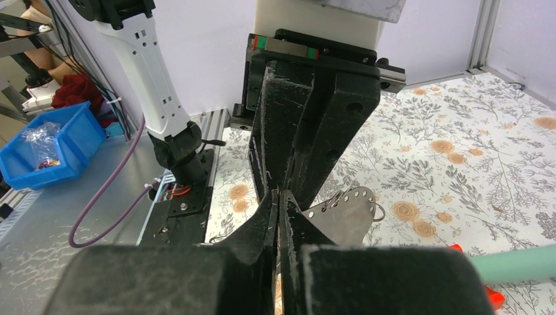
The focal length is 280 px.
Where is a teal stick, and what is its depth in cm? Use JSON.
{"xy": [524, 265], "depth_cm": 32.2}
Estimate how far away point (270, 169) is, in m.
0.157
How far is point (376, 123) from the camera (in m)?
0.645
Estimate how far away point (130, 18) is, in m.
0.367
